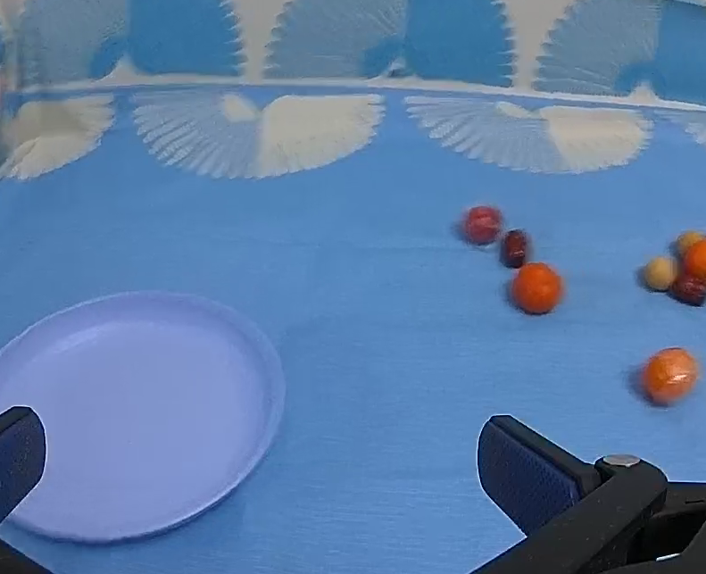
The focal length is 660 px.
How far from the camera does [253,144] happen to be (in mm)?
663

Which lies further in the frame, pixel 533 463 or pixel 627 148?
pixel 627 148

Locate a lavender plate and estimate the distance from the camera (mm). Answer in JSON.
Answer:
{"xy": [53, 376], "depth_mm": 412}

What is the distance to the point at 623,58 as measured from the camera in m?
0.707

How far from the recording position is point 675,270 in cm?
49.1

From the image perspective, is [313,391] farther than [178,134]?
No

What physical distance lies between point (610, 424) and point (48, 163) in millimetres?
596

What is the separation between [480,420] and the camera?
15.83 inches

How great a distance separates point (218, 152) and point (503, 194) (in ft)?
0.937

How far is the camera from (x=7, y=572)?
0.059 metres

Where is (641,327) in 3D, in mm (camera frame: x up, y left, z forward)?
(-31, -214, 461)

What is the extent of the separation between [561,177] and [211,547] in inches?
18.20

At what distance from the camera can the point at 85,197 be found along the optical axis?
604 millimetres

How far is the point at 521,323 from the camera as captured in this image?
0.468 meters

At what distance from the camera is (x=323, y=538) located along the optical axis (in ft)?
1.106

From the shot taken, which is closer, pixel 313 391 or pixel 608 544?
pixel 608 544

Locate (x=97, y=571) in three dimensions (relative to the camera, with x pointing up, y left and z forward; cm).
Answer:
(-15.3, 13.0, 31.2)

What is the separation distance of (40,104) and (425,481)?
601 mm
